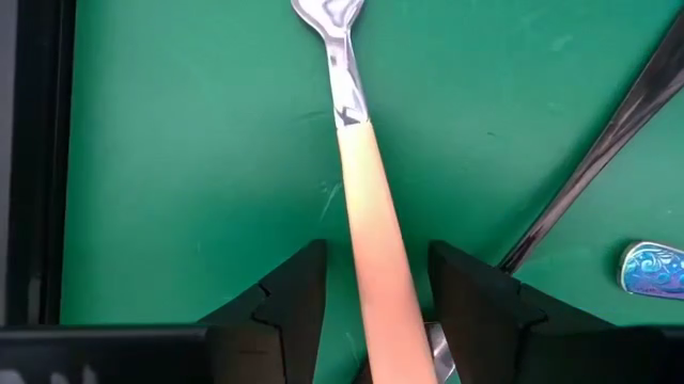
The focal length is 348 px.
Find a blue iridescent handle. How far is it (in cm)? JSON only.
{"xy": [654, 269], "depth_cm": 10.8}
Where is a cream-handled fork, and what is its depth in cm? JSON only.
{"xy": [369, 228], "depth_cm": 9.6}
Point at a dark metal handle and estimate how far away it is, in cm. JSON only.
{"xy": [604, 155], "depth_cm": 10.5}
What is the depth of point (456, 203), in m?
0.109
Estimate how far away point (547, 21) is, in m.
0.103
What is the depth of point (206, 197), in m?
0.111
